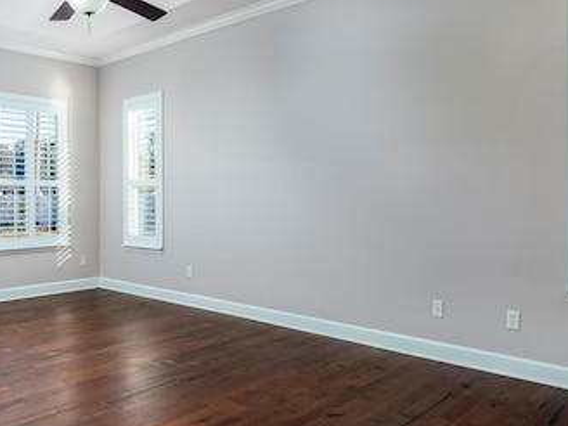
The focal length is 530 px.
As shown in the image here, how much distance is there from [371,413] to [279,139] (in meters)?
2.68

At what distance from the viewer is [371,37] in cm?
445

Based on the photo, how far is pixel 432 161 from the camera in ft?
13.7

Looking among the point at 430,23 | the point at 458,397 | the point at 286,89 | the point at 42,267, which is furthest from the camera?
the point at 42,267

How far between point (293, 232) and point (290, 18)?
6.53ft

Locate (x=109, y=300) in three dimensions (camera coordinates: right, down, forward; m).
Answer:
(-2.07, 1.04, 5.99)

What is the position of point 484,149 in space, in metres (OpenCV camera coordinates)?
(1.37, -0.45, 3.95)

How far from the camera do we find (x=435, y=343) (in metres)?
4.20

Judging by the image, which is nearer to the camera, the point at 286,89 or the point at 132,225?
the point at 286,89

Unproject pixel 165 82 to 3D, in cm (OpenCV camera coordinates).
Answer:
(-140, -152, 597)

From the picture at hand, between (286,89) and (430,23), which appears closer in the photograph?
(430,23)

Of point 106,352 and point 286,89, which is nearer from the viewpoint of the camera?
point 106,352

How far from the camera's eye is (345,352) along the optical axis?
170 inches

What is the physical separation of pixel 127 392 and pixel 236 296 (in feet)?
7.40

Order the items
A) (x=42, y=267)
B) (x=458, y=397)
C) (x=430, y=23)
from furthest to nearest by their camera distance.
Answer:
(x=42, y=267) → (x=430, y=23) → (x=458, y=397)

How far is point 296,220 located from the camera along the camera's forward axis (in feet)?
16.2

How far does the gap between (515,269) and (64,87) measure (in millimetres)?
5389

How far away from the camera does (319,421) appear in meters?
3.00

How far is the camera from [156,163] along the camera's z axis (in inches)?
239

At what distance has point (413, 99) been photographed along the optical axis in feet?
14.0

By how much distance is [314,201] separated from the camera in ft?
15.7

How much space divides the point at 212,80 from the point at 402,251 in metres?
2.68

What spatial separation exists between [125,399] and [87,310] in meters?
2.56
